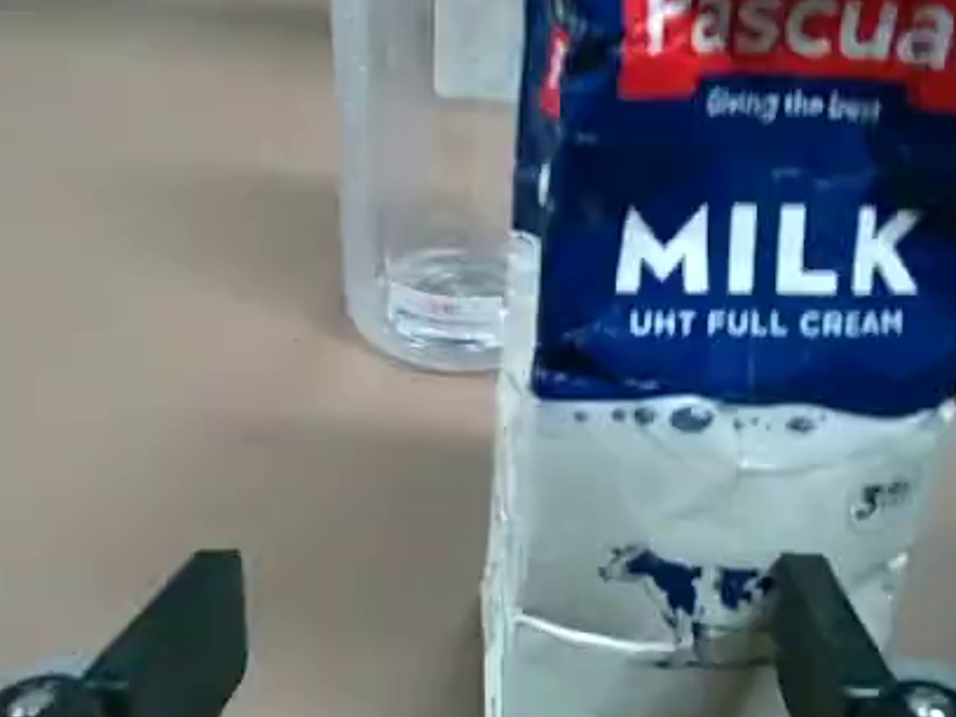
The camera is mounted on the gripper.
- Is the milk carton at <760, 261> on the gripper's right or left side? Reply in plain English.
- To line up with the milk carton at <760, 261>, the gripper must shift right.
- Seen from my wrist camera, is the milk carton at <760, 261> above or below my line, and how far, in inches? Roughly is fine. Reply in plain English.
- In the eye-in-hand camera, the up/down gap between the gripper's aim and the milk carton at <760, 261> is 2 inches up.
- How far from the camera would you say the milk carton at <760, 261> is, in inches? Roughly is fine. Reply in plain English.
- The milk carton at <760, 261> lies at roughly 5 inches from the camera.
